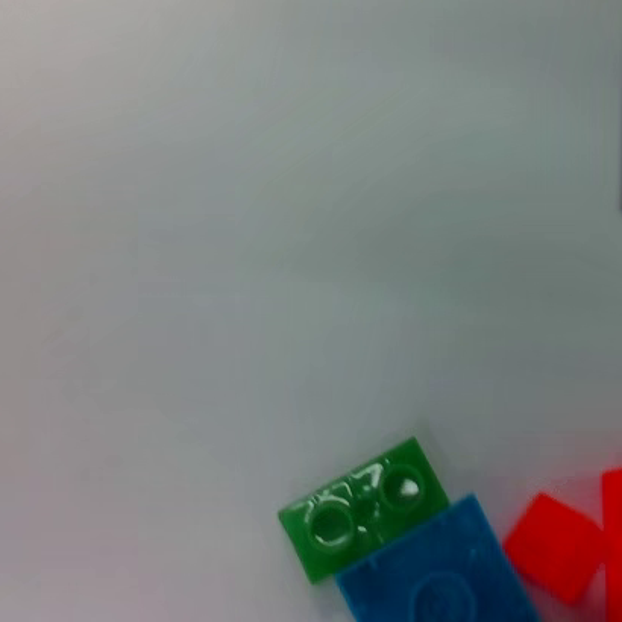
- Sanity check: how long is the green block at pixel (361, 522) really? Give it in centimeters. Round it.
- About 3 centimeters
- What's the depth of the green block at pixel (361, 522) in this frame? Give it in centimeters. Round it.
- About 19 centimeters
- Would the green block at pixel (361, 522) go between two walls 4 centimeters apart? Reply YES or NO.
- YES
